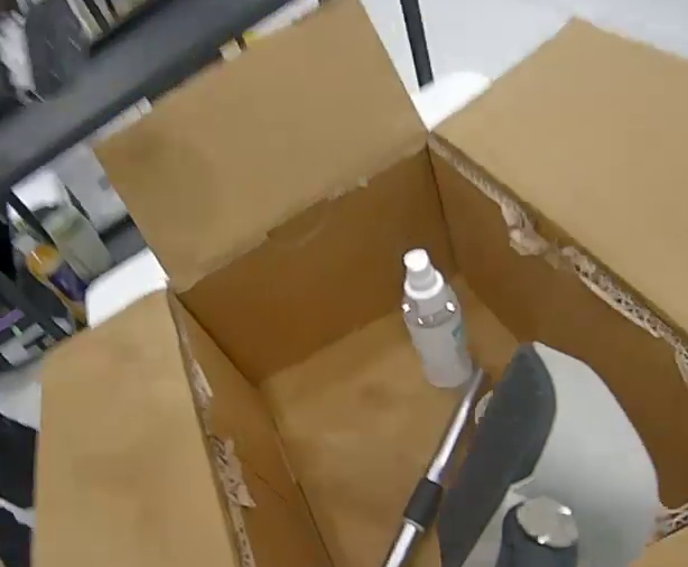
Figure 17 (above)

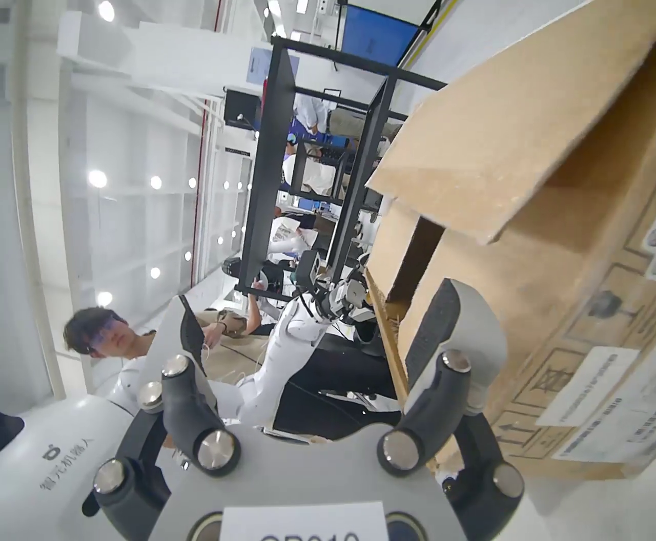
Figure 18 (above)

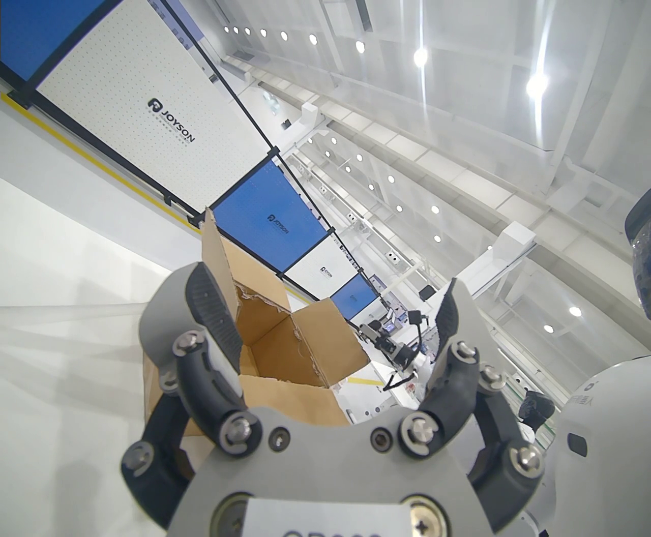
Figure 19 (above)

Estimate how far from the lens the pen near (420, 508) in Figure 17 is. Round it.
approximately 38 cm
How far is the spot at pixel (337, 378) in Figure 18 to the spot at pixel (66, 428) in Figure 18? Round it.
approximately 72 cm
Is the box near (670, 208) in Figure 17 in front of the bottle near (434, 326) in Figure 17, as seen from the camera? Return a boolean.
true
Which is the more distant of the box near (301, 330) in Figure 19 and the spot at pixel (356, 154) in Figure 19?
the spot at pixel (356, 154) in Figure 19
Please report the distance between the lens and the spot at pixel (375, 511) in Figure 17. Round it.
approximately 40 cm
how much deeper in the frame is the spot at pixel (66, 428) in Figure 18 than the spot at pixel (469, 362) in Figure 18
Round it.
approximately 25 cm
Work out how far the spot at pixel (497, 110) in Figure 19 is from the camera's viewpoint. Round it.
approximately 415 cm
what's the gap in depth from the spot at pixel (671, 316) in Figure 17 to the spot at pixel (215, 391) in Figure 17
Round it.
approximately 10 cm
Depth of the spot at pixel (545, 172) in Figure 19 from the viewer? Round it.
approximately 417 cm
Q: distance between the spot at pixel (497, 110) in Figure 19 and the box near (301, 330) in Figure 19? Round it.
approximately 555 cm
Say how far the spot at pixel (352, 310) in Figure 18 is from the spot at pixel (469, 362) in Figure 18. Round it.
approximately 38 cm
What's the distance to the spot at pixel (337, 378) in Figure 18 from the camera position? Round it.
approximately 88 cm
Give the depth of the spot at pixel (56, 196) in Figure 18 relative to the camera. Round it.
approximately 275 cm
